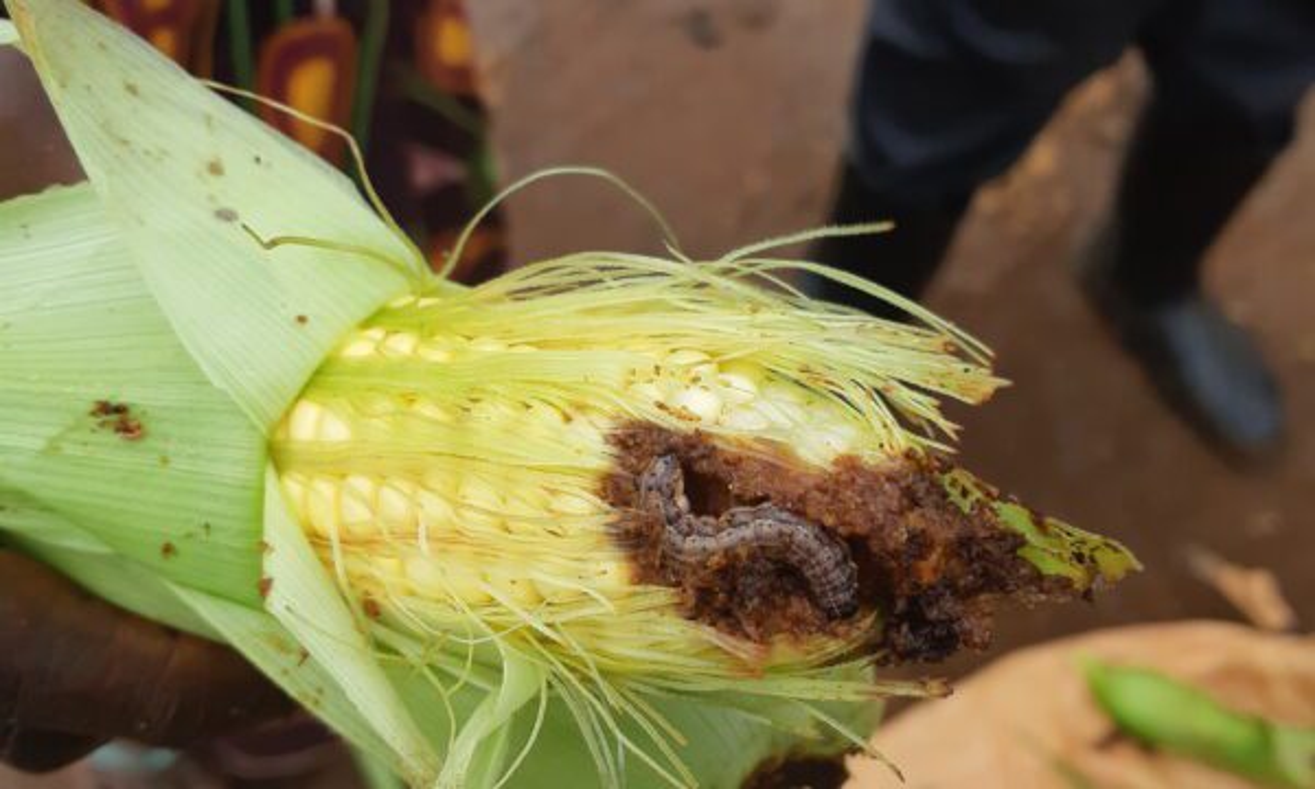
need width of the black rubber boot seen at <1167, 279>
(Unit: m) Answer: around 0.10 m
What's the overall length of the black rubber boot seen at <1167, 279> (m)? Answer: around 0.34 m
